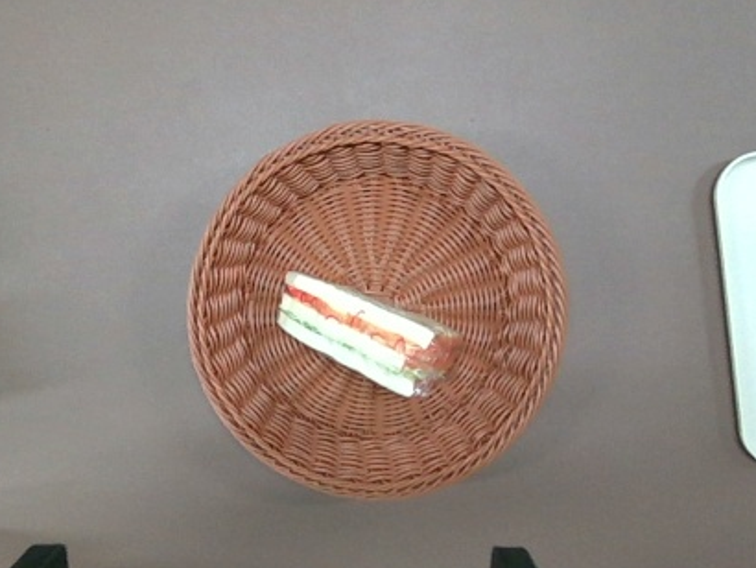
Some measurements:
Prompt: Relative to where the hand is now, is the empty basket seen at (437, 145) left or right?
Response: no empty basket in view

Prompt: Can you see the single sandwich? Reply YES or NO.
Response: YES

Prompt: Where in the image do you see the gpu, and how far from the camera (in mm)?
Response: not in the image

